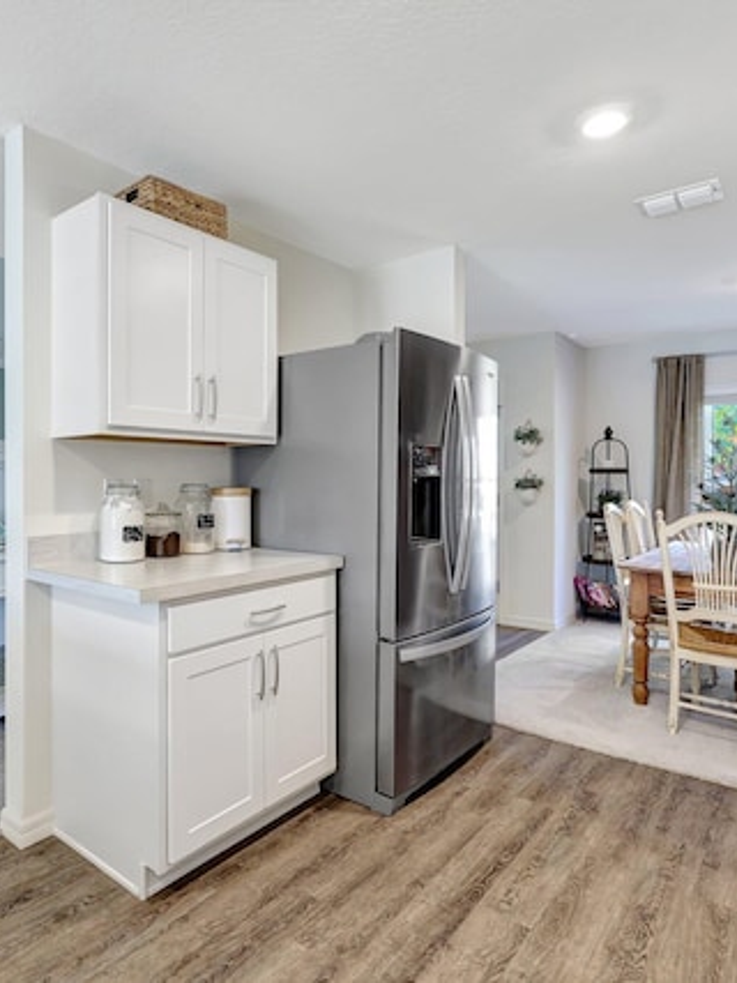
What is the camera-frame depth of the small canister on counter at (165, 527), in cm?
254.5
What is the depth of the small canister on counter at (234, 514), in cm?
265.4
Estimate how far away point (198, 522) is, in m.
2.658
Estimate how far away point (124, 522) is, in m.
2.303
